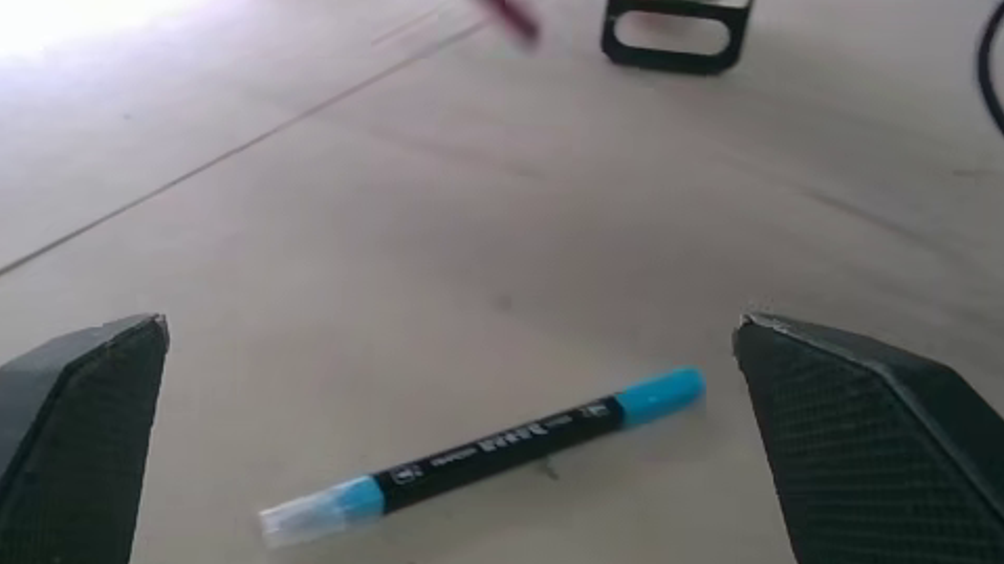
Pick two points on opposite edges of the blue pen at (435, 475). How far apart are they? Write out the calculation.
Actual size ≈ 14.1 cm
Opposite edges: (265, 533), (702, 385)
Size in the image = √((702 - 265)² + (533 - 385)²) = 461 px
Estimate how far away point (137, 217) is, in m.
0.353
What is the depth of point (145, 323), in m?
0.094
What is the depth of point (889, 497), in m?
0.072
